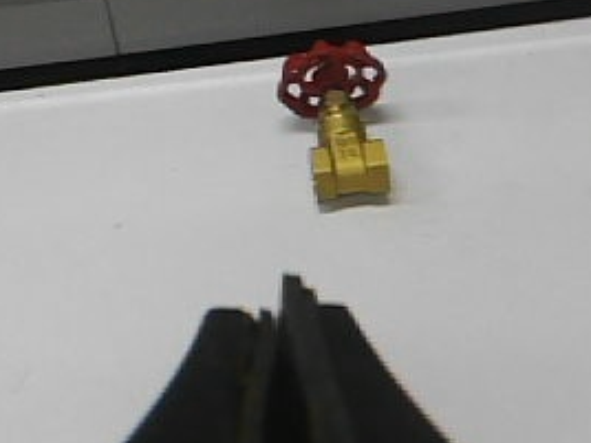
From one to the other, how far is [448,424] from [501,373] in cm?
3.0

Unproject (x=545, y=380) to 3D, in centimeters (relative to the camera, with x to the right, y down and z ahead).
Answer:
(9.1, 5.8, 40.5)

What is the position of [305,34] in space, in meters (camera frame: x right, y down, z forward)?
(0.005, -0.101, 0.579)

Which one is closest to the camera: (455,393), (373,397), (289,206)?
(373,397)

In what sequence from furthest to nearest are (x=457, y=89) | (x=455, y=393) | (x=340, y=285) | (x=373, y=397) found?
(x=457, y=89), (x=340, y=285), (x=455, y=393), (x=373, y=397)

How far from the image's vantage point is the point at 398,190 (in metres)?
0.487

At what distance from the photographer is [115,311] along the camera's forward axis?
447 mm

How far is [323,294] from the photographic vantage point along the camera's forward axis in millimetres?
445

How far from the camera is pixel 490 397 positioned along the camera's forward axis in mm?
401

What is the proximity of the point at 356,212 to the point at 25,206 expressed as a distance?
0.153 meters

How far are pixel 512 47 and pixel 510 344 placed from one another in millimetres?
199

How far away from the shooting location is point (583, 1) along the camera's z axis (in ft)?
1.902

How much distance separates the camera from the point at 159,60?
1.897 ft

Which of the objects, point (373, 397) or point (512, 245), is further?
point (512, 245)

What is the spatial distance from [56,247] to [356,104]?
0.510 ft

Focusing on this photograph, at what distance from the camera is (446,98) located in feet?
1.749

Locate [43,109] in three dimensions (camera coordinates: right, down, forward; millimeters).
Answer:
(-131, -58, 555)

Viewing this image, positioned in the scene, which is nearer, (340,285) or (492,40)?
(340,285)

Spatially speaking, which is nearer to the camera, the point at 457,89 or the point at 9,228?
the point at 9,228

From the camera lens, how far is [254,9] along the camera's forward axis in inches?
22.16

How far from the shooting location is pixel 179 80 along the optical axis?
0.564 m

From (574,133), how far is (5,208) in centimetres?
26.6

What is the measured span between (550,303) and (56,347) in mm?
196
